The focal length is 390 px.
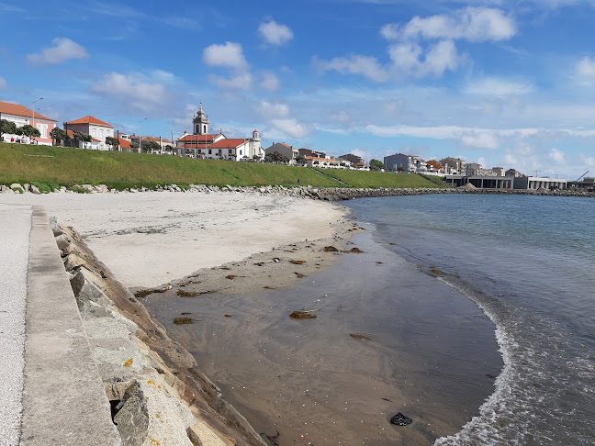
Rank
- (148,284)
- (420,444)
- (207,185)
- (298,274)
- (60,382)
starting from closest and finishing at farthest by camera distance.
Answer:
(60,382)
(420,444)
(148,284)
(298,274)
(207,185)

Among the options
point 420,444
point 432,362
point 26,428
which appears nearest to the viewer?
point 26,428

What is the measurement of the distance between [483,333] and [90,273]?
9171mm

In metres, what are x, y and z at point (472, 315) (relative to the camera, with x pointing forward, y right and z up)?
(11.08, 5.03, -2.65)

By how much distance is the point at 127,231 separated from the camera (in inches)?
758

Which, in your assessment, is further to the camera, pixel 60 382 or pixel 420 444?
pixel 420 444

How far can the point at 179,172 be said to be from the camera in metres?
63.2

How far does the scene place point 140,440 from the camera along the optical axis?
280cm

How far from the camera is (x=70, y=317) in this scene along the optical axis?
14.8 ft

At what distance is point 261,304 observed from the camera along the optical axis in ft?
34.9

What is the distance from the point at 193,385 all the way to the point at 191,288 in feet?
20.6

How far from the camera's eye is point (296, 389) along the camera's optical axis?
21.7 feet

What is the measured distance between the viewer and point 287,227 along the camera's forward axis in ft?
87.0

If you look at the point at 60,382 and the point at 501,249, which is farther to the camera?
the point at 501,249

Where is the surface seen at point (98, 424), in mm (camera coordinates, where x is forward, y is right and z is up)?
(2578, -1331, -1349)

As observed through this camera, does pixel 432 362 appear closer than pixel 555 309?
Yes

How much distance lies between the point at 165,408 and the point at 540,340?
9415mm

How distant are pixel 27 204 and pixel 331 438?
22.8 m

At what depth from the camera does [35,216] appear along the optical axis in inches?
561

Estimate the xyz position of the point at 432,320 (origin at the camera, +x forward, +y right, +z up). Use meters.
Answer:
(10.36, 3.62, -2.63)

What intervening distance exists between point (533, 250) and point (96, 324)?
1001 inches

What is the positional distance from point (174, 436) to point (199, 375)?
11.4 ft

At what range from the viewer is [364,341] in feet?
28.6
